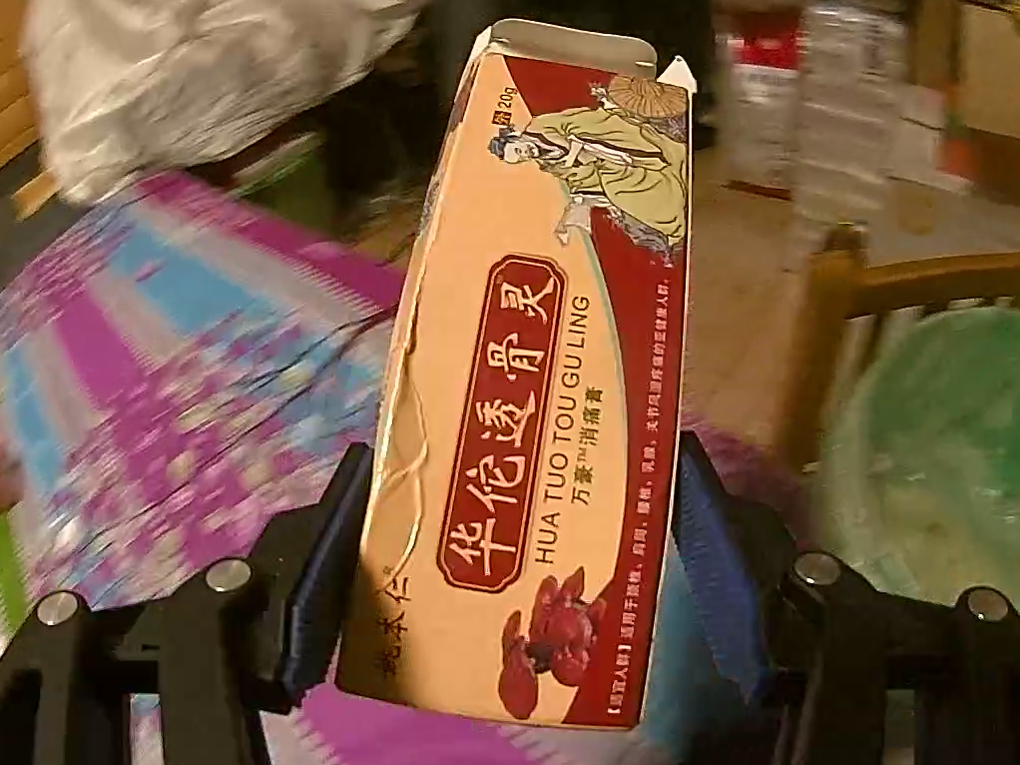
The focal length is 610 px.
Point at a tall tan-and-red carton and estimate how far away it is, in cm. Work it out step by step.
Location: (540, 385)
Edge pixels: (390, 350), (678, 398)
Size in pixels = √((678 - 390)² + (398 - 350)²) = 292 px
Real size ≈ 5.1 cm
Depth = focal length · real size / size in pixels = 610 · 5.1 / 292 = 10.7 cm
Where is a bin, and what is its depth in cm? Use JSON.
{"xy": [1009, 475], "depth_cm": 35.8}
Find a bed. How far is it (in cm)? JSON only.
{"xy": [141, 366], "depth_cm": 48.2}
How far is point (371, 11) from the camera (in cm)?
120.3
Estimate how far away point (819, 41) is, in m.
0.842
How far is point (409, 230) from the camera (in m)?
1.466
